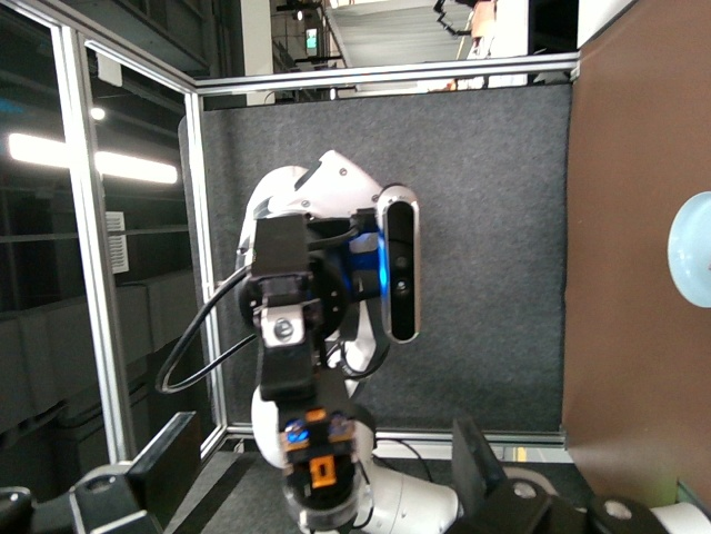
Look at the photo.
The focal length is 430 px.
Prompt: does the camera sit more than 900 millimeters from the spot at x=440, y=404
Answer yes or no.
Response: yes

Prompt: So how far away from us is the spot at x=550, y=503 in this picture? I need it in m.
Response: I'd estimate 0.101 meters.

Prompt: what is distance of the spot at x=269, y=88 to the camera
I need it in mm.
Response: Depth: 1351 millimeters.

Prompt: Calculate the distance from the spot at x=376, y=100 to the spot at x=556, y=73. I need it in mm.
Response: Somewhere around 563 millimeters.

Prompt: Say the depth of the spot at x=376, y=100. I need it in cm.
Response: The spot at x=376, y=100 sits about 141.7 centimeters away.

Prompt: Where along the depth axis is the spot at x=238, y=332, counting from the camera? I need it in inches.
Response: The spot at x=238, y=332 sits about 61.3 inches away.

